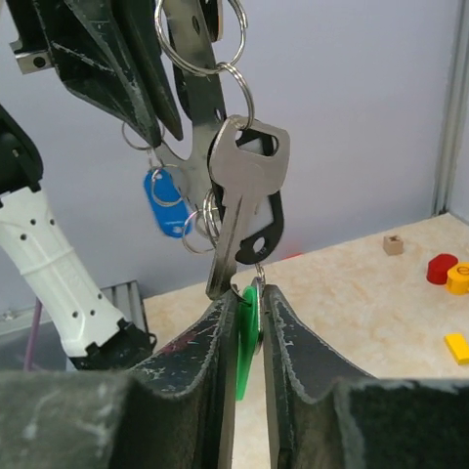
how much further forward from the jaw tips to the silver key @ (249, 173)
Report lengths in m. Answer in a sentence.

Moving straight along its axis, the tool tip reaches the level of the silver key @ (249, 173) after 0.011 m.

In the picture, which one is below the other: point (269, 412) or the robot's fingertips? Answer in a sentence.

In the picture, point (269, 412) is below the robot's fingertips.

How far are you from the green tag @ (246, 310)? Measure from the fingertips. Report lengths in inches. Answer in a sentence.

The green tag @ (246, 310) lies roughly 0.6 in from the fingertips.

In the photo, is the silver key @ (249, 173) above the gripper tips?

Yes.

